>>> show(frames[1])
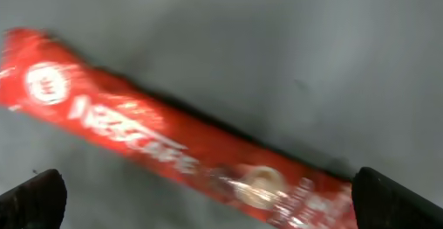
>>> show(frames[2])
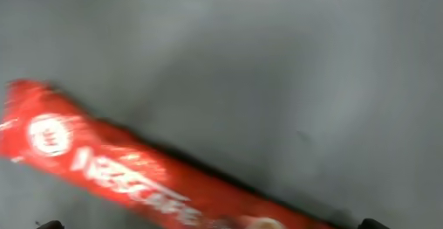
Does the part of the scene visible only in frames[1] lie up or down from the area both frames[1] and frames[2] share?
Down
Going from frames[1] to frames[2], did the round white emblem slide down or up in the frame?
Down
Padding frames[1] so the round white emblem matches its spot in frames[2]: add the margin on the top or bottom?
Top
